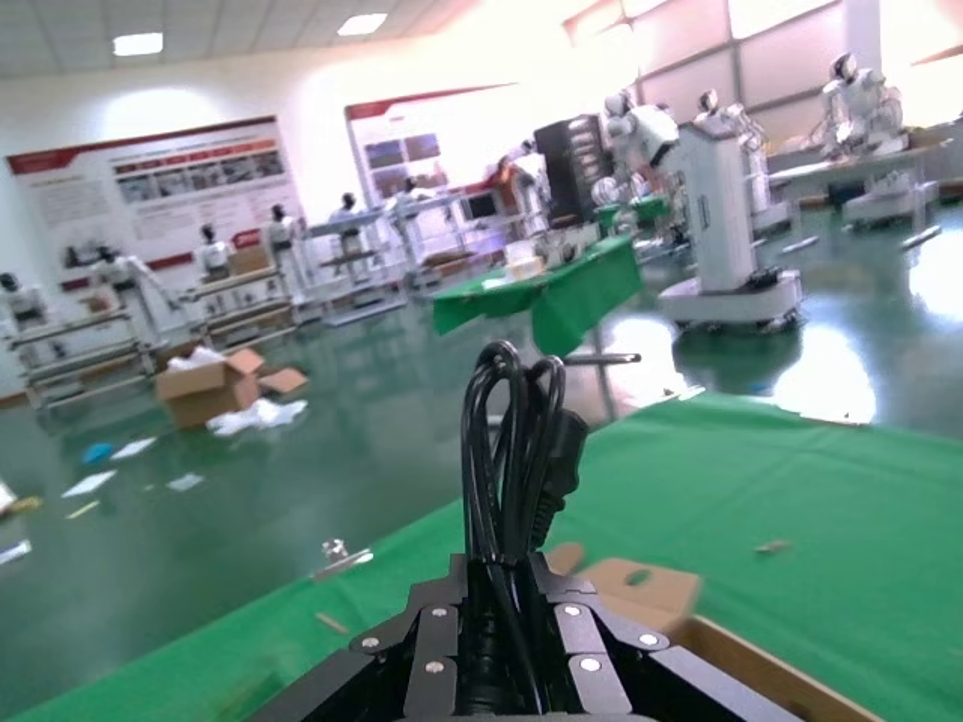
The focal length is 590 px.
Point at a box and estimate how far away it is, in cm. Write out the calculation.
Location: (205, 391)
Edge pixels: (164, 403), (255, 378)
Apparent span = √((255 − 164)² + (403 − 378)²) = 94 px
Actual span ≈ 63.9 cm
Distance from the camera = focal length × actual span ÷ apparent span = 590 × 63.9 ÷ 94 = 401.1 cm
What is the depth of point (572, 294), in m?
2.603
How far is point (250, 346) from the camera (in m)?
6.687
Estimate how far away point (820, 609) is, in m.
0.490
